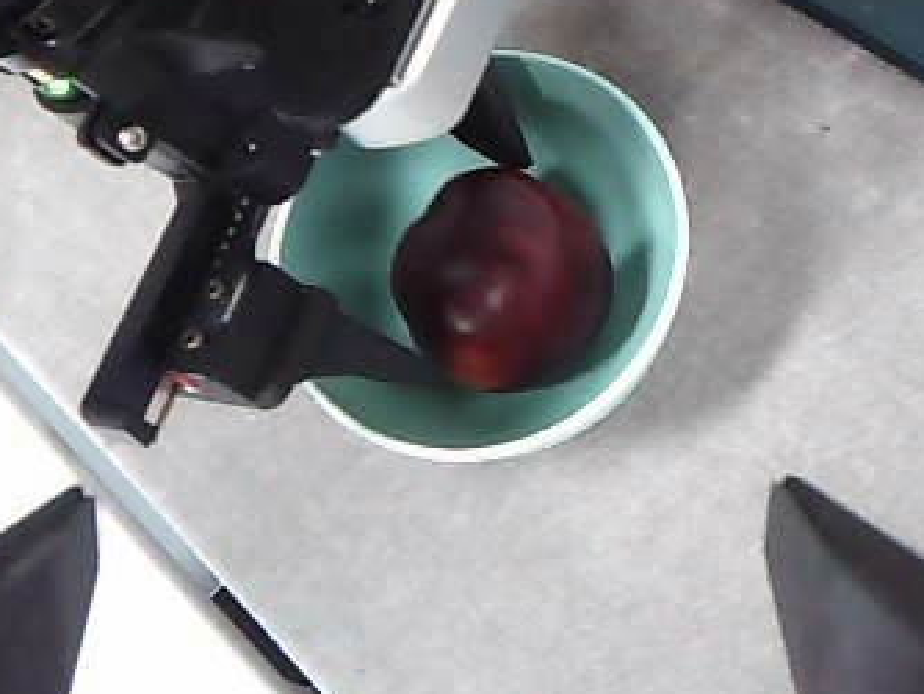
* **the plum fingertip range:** 204 millimetres
